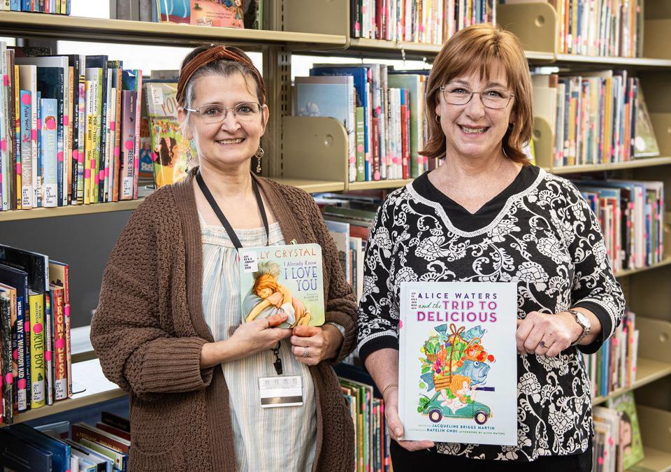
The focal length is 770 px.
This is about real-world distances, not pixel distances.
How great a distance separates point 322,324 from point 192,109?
57 centimetres

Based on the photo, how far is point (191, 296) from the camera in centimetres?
166

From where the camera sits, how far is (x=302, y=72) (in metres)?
2.65

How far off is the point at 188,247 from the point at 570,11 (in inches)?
88.4

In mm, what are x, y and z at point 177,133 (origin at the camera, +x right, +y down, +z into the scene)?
(-413, -269, 2014)

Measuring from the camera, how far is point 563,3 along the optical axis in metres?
3.18

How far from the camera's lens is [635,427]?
3.84 meters

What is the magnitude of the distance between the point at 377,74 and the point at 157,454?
1.38m

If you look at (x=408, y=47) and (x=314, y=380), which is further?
(x=408, y=47)

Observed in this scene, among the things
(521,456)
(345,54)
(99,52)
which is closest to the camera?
(521,456)

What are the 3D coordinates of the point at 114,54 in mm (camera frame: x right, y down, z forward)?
(-694, -572, 2422)

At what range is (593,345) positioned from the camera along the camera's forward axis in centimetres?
168

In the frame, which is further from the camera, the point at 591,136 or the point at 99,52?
the point at 591,136

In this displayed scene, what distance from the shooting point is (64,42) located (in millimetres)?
2293

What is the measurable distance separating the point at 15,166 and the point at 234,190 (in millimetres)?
488

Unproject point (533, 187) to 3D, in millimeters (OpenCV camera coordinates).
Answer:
(441, -109, 1710)

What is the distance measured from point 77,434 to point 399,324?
99 centimetres

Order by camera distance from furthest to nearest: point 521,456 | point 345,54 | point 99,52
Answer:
point 345,54
point 99,52
point 521,456

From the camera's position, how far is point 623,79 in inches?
138

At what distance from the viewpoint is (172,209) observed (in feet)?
5.58

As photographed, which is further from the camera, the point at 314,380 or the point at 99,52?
the point at 99,52

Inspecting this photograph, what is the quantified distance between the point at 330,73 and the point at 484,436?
1361 mm

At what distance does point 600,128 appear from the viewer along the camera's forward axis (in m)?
3.38
